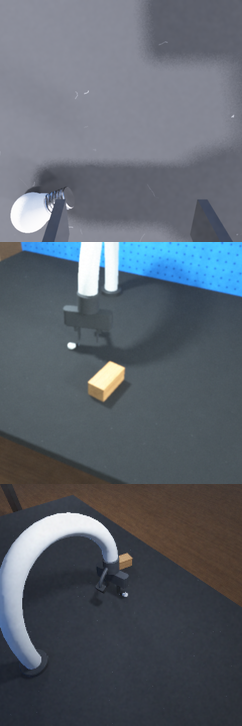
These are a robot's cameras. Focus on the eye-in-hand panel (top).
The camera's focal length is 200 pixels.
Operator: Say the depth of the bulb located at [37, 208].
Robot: Depth: 10.3 centimeters.
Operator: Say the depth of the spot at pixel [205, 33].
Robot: Depth: 9.0 centimeters.
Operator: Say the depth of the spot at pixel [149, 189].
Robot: Depth: 12.1 centimeters.
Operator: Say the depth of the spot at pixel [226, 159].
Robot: Depth: 11.4 centimeters.
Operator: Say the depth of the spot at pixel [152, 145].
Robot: Depth: 11.0 centimeters.
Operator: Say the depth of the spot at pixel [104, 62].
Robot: Depth: 9.2 centimeters.
